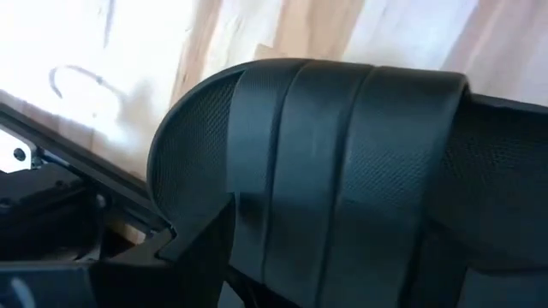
| the spot at pixel (315, 28)-the spot at pixel (261, 234) closer to camera | the spot at pixel (261, 234) |
| the black ribbed-strap slide at (347, 171) z distance from camera | 9.2 centimetres |
| the black ribbed-strap slide at (347, 171) → the spot at pixel (440, 15) length | 8.8 centimetres |
| the spot at pixel (103, 174) vs the spot at pixel (440, 15) closest | the spot at pixel (440, 15) |
| depth to the spot at pixel (477, 233) | 10.4 centimetres |
| the spot at pixel (318, 245) distance from lens | 10.2 centimetres |
| the spot at pixel (175, 32) distance to camera | 16.7 centimetres |
